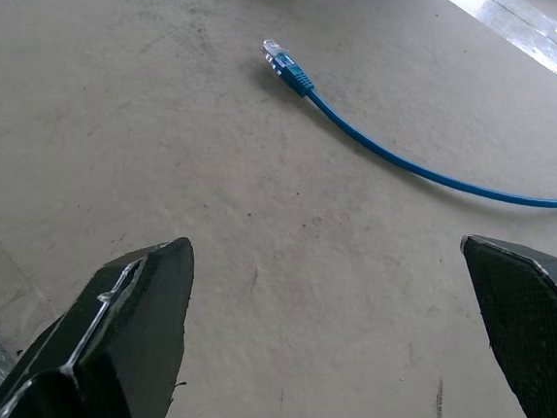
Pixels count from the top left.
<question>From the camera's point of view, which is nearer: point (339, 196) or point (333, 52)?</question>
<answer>Point (339, 196).</answer>
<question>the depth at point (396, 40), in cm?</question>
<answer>26.7 cm.</answer>
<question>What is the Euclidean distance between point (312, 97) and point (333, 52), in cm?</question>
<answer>5.0 cm.</answer>
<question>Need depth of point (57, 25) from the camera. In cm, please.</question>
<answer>23.3 cm.</answer>
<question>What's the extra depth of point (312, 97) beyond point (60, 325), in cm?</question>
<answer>16.7 cm.</answer>
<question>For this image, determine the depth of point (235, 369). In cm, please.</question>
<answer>16.1 cm.</answer>
